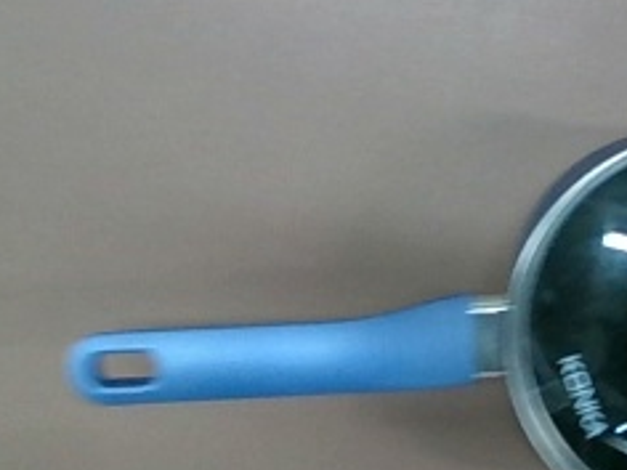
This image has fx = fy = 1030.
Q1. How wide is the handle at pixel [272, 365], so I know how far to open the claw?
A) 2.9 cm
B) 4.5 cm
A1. A

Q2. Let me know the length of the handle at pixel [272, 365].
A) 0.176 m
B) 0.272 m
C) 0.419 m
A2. A

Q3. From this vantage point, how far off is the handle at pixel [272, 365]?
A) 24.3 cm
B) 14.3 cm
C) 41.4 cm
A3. C

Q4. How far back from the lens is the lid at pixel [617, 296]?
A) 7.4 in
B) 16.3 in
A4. B

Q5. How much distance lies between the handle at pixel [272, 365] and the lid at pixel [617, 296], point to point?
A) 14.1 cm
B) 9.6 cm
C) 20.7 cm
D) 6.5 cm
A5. A

